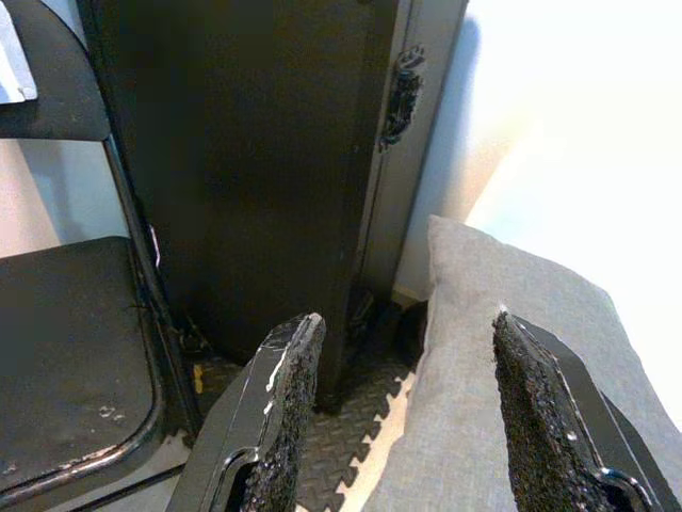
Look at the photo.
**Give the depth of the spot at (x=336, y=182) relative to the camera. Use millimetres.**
557 millimetres

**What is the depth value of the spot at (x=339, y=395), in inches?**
34.3 inches

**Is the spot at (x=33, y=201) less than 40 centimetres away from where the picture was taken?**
no

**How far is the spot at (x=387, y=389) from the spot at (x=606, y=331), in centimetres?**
51.0 centimetres

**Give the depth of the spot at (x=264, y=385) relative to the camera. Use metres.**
0.082 metres

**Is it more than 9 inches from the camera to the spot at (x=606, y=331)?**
yes

